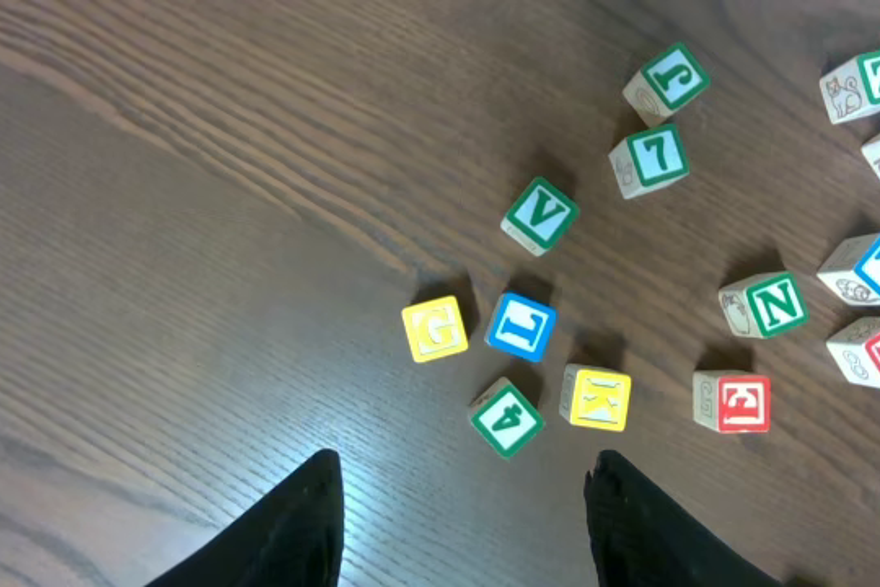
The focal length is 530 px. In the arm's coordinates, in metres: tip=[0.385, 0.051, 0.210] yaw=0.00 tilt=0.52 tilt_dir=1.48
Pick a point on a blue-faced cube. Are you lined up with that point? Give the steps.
Blue-faced cube: pixel (872, 269)
Going straight down, the gripper lands at: (440, 373)
Gap right in the image ≈ 0.238 m
Gap up in the image ≈ 0.060 m
Image right, in the arm's axes = (cos(yaw), sin(yaw)) = (cos(0.00), sin(0.00)) = (1.000, 0.000)
Image up, in the arm's axes = (-sin(yaw), cos(yaw)) = (0.000, 1.000)
Move = gap right × image right + gap up × image up = 0.238 × (1.000, 0.000) + 0.060 × (0.000, 1.000) = (0.238, 0.060) m
New position = tip + move = (0.385, 0.051) + (0.238, 0.060) = (0.623, 0.111) m
Distance to move = √(0.238² + 0.060²) = 0.245 m
Lined up (within 0.02 m)? 0.245 ≥ 0.02, so no
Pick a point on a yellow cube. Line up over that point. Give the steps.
Yellow cube: pixel (434, 326)
Going straight down, the gripper lands at: (440, 373)
Gap right in the image ≈ -0.004 m
Gap up in the image ≈ 0.027 m
Image right, in the arm's axes = (cos(yaw), sin(yaw)) = (cos(0.00), sin(0.00)) = (1.000, 0.000)
Image up, in the arm's axes = (-sin(yaw), cos(yaw)) = (0.000, 1.000)
Move = gap right × image right + gap up × image up = -0.004 × (1.000, 0.000) + 0.027 × (0.000, 1.000) = (-0.004, 0.027) m
New position = tip + move = (0.385, 0.051) + (-0.004, 0.027) = (0.381, 0.078) m
Distance to move = √((-0.004)² + 0.027²) = 0.027 m
Lined up before moving (within 0.02 m)? 0.027 ≥ 0.02, so no
